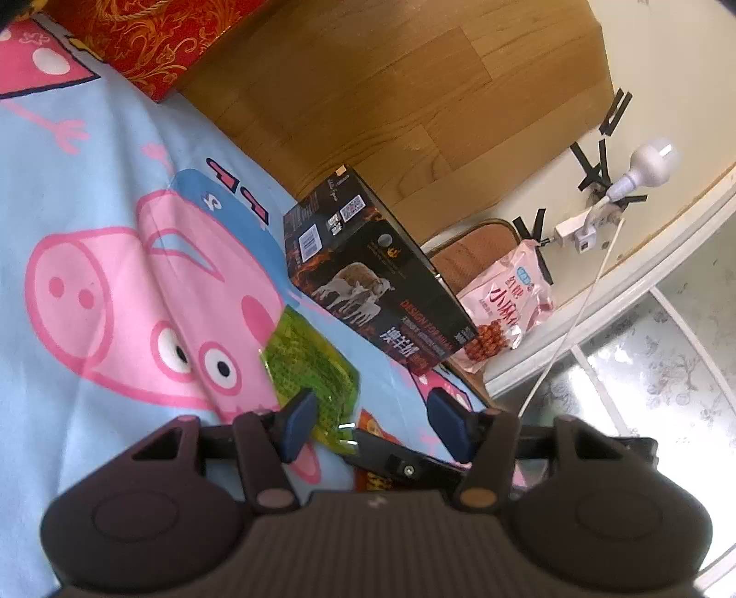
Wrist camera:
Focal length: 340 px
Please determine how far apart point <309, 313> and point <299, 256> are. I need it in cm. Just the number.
4.7
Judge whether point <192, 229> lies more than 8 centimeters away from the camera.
Yes
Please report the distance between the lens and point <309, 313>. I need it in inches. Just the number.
9.5
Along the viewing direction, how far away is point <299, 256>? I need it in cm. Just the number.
25.3
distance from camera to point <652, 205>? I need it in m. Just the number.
0.584
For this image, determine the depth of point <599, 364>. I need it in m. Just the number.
0.676
